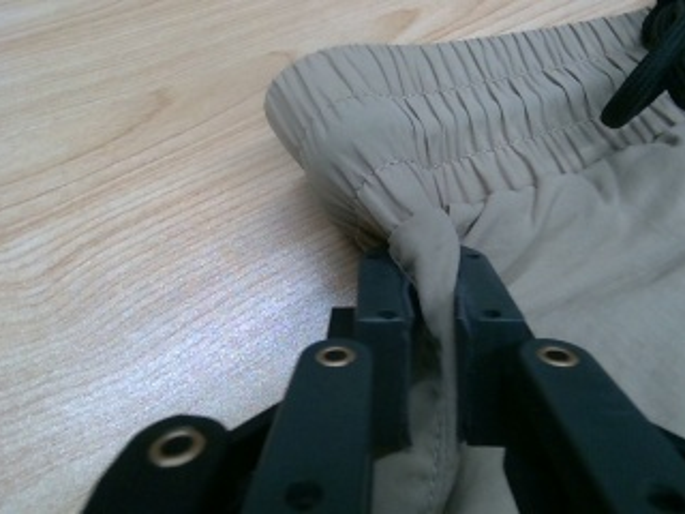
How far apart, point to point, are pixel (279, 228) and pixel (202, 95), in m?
0.056

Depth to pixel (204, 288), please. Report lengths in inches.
4.7

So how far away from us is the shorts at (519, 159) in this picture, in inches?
5.1

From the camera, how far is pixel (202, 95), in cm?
15.0

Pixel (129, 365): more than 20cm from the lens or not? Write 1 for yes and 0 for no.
0

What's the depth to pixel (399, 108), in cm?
11.9

